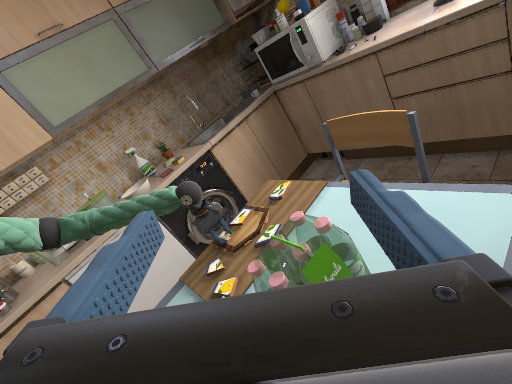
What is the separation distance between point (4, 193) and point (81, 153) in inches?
21.26

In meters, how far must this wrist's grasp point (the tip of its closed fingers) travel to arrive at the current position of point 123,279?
0.073

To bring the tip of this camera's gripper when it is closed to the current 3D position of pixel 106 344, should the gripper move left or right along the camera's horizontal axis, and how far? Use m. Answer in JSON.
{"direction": "left", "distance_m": 0.031}

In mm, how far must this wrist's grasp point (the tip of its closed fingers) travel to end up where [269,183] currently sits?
1011

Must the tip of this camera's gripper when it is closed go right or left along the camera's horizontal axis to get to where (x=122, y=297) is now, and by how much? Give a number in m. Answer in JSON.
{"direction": "left", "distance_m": 0.053}

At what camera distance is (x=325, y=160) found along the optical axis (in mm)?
2729

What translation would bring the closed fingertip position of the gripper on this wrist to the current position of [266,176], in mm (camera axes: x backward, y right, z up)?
(-2234, 97, 147)

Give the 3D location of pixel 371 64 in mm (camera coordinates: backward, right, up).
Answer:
(-1717, 746, 823)

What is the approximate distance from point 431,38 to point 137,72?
193.5cm

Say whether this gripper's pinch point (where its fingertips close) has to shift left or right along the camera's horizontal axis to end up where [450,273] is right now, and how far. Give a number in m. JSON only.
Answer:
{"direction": "right", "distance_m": 0.045}

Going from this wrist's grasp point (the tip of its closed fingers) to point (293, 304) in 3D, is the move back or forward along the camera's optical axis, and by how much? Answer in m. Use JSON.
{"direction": "back", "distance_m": 0.093}

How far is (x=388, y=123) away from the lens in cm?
112.8

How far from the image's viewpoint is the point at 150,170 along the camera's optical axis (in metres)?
2.268

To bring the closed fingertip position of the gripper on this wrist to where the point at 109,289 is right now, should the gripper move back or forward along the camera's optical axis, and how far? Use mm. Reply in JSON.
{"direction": "back", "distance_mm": 48}

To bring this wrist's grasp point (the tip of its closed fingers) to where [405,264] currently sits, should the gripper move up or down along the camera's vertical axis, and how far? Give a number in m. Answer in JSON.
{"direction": "down", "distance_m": 0.017}

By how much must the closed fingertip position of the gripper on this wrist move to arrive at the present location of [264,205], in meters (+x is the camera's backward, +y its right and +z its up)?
(-0.885, 0.036, -0.045)

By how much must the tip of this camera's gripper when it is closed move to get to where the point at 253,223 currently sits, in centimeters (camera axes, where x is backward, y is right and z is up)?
(-81.6, -0.7, -10.7)

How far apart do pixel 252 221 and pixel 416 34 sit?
1.389m

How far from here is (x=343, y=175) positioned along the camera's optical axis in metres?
1.494

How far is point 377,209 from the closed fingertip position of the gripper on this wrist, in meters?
0.068
